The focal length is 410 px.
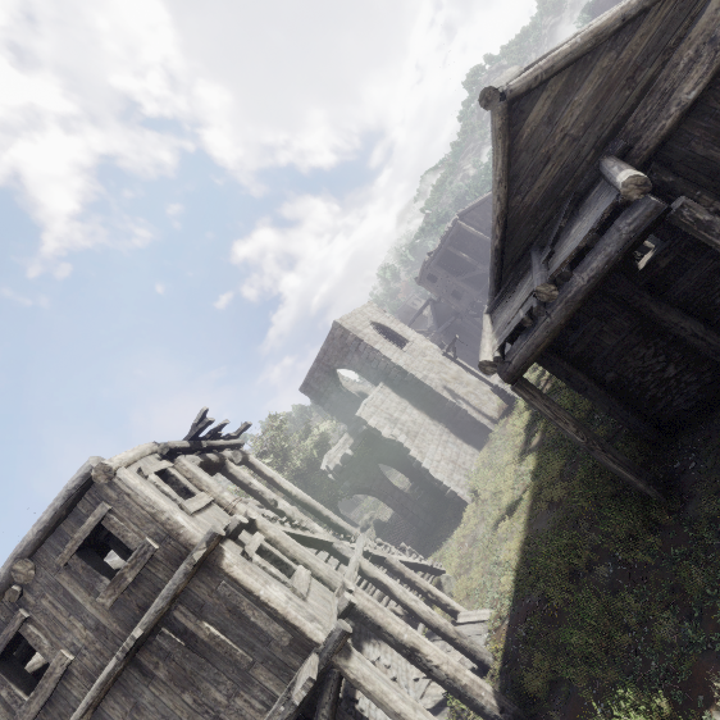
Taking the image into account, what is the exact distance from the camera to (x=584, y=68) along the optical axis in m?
7.81

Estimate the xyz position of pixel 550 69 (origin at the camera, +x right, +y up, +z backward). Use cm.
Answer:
(378, 577, -789)

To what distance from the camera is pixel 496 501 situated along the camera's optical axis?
18.1 m

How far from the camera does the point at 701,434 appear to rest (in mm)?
9259

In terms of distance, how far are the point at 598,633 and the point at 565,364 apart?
19.2 ft

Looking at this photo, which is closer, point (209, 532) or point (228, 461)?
point (209, 532)

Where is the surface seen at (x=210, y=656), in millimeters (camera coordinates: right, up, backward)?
(-2664, -5272, -7559)

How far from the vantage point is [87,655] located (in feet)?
25.4

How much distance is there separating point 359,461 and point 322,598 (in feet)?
47.7

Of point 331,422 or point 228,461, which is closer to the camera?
point 228,461

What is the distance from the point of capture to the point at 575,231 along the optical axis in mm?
8234

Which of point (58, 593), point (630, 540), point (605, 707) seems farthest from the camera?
point (630, 540)

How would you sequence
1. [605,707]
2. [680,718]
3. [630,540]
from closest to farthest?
[680,718] → [605,707] → [630,540]

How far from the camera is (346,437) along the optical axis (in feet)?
80.0

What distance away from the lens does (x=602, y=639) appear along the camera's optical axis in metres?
8.03

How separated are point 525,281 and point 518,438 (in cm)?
1269

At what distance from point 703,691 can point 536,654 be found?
161 inches

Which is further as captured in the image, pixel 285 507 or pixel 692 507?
pixel 285 507

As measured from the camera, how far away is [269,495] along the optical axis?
40.4 feet

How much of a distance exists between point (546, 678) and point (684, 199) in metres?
9.71

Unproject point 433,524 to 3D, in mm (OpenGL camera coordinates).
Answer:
(3919, -8724, -22265)

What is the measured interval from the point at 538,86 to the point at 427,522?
19.9 m

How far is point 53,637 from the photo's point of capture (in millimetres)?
7845
